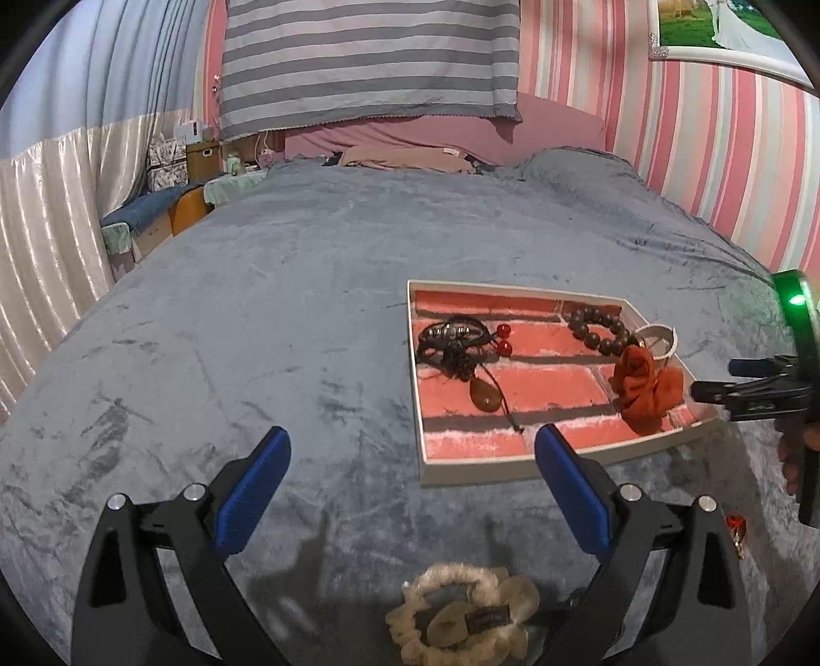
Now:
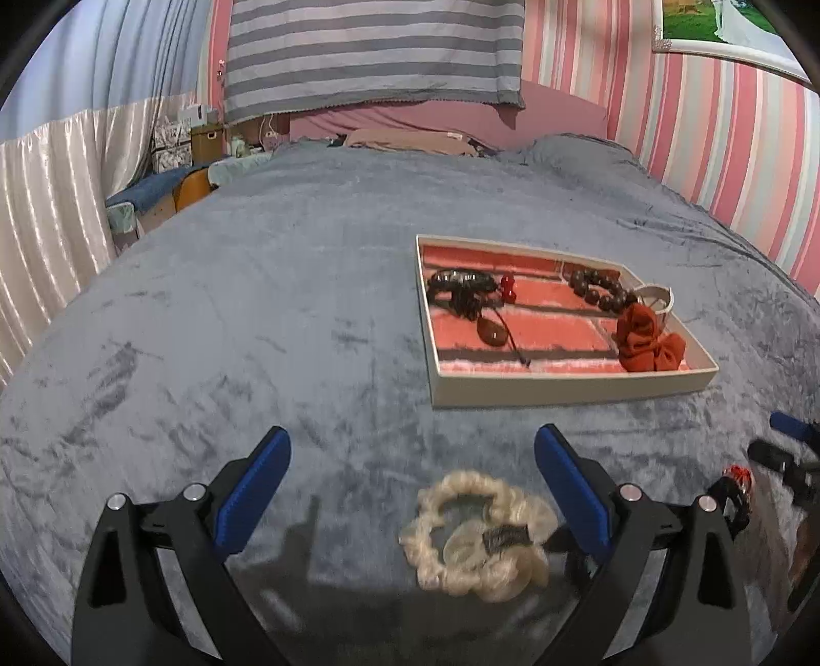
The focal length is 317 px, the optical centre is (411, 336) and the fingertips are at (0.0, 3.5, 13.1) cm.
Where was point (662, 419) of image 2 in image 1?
[658, 478]
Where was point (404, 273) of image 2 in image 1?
[395, 322]
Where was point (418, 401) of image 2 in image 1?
[406, 479]
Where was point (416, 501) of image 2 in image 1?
[401, 589]
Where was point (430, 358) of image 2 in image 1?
[418, 433]
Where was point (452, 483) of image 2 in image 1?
[435, 577]
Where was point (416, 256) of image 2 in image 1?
[407, 303]
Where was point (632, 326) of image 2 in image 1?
[628, 369]
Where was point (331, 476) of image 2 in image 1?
[320, 556]
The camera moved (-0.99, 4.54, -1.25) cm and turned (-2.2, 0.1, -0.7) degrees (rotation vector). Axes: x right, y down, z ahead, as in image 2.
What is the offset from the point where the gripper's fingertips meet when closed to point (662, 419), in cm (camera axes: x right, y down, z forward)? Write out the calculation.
Match in image 1: (658, 478)
Lens distortion: too large to triangulate
Estimated depth: about 21.1 cm
Right of the camera: about 22.8 cm
Down from the camera: about 7.6 cm
Offset = (right, down, depth) - fingertips = (22.8, 7.6, 21.1) - (0.0, 3.5, 13.1) = (22.8, 4.1, 8.0) cm
Between the fingers? no
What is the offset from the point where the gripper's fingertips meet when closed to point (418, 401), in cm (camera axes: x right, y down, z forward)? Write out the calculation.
Match in image 1: (406, 479)
Lens distortion: too large to triangulate
Estimated depth: about 22.1 cm
Right of the camera = (x - centre x) * depth / focal length = (418 - 411) * 22.1 / 317 = 0.5 cm
Down from the camera = (y - centre y) * depth / focal length = (401 - 336) * 22.1 / 317 = 4.5 cm
Offset = (right, down, depth) - fingertips = (0.5, 4.5, 22.1) - (0.0, 3.5, 13.1) = (0.5, 1.0, 9.0) cm
Between the fingers? no
